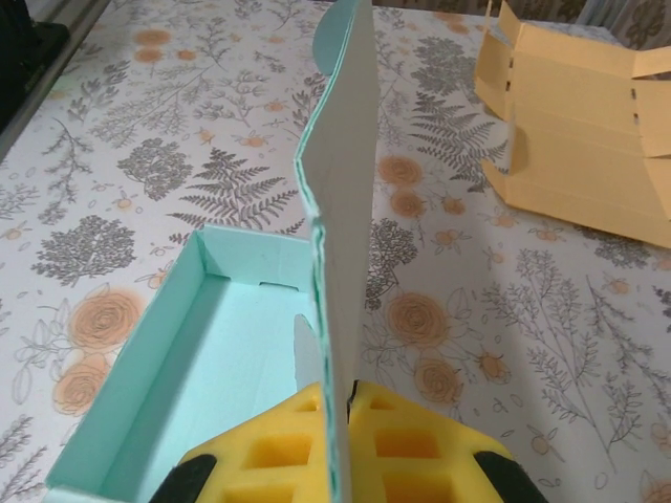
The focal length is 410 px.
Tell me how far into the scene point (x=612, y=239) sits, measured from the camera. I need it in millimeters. 336 mm
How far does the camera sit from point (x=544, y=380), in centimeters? 25.2 cm
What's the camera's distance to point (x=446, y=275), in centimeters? 29.5 cm
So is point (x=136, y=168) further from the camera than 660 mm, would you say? no
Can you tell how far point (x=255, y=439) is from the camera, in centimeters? 6.8 cm
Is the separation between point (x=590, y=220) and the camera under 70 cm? yes
